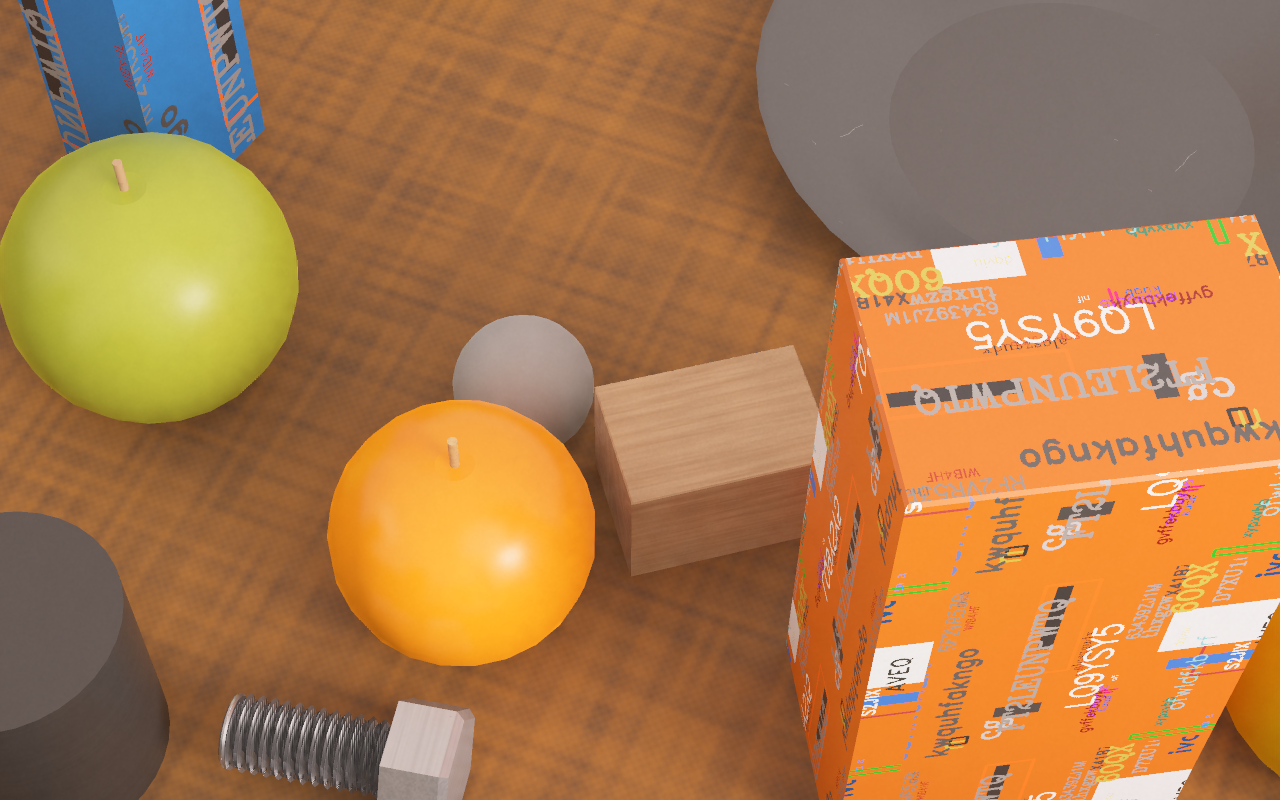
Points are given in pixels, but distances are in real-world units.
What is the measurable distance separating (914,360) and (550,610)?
150 mm

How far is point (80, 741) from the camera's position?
1.599 feet

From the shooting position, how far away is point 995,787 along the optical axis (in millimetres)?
498

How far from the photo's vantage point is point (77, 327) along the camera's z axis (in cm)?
54.1

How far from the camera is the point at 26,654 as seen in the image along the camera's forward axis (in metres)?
0.480

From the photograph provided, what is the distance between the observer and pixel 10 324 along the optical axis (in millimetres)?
559

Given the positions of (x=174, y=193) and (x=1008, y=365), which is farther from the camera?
(x=174, y=193)

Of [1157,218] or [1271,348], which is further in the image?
[1157,218]

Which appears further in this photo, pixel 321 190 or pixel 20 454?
pixel 321 190

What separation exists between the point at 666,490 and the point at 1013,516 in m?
0.158

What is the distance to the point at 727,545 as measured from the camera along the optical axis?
566 millimetres

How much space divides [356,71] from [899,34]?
180 millimetres

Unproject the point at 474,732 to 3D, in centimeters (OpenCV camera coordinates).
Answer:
(-4.3, 8.7, 53.8)

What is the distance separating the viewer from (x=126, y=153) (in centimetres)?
55.6

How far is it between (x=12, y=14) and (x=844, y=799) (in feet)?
1.305

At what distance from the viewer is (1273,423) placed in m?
0.398

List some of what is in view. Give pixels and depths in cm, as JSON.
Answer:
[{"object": "block", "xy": [706, 458], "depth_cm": 54.4}, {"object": "ball", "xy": [528, 372], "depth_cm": 55.9}]

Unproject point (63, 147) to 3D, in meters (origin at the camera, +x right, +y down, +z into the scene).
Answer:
(-0.184, -0.081, 0.656)
